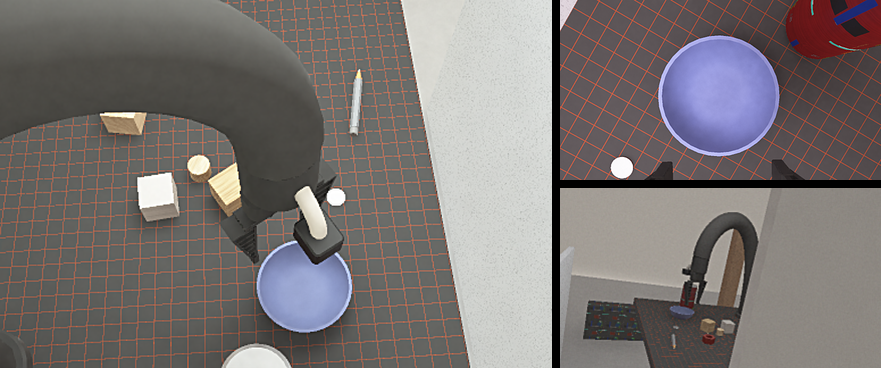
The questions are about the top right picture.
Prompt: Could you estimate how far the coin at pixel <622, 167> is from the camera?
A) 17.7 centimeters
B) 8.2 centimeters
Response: A)

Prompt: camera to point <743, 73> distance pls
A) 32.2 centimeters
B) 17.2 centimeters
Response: B)

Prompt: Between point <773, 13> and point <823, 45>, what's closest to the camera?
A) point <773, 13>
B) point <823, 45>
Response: B)

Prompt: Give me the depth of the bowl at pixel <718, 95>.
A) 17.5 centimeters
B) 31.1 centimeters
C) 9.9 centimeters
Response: A)

